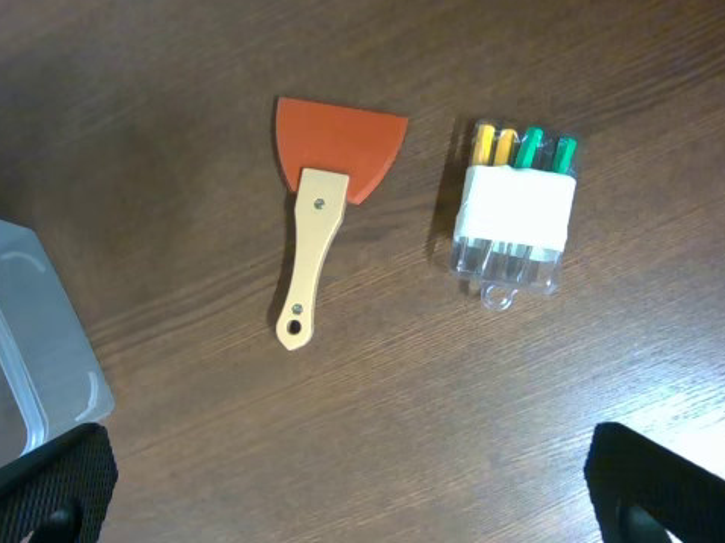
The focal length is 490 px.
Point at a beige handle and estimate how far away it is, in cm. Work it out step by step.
Position in the image: (322, 193)
Endpoints: (293, 348), (326, 171)
Size in pixels = √((326 - 293)² + (348 - 171)²) = 180 px
Actual size ≈ 12.8 cm
Distance = focal length × actual size / size in pixels = 490 × 12.8 / 180 = 34.8 cm
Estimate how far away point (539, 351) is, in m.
0.343
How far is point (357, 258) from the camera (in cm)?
36.3
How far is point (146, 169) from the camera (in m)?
0.389
